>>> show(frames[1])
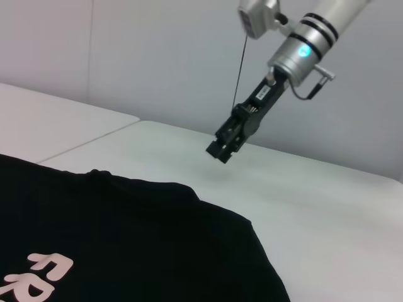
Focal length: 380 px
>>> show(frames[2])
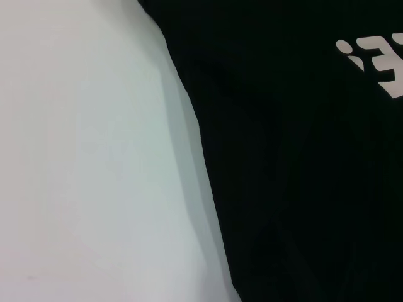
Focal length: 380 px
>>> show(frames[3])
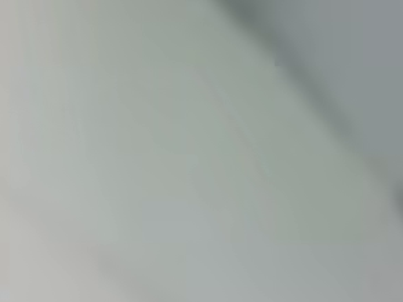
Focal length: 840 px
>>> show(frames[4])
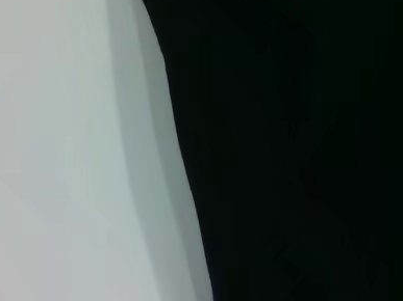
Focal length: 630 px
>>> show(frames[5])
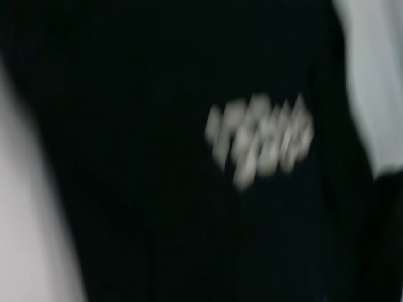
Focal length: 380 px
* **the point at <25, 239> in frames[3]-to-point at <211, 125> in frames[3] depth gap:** 13.0 inches.
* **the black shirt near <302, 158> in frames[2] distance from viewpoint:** 9.0 inches.
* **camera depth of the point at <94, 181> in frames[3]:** 18.3 inches.
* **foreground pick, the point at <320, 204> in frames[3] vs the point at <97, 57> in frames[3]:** The point at <97, 57> in frames[3].
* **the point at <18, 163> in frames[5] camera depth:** 7.0 inches.
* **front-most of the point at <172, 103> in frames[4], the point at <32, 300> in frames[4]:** The point at <32, 300> in frames[4].
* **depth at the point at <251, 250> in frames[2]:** 8.0 inches.
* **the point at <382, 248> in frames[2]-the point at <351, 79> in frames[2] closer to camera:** The point at <382, 248> in frames[2].
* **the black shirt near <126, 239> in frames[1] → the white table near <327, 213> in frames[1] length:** 12.1 inches.
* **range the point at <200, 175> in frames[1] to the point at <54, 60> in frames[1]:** 20.2 inches.
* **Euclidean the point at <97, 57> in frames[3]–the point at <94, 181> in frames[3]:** 5.3 inches.
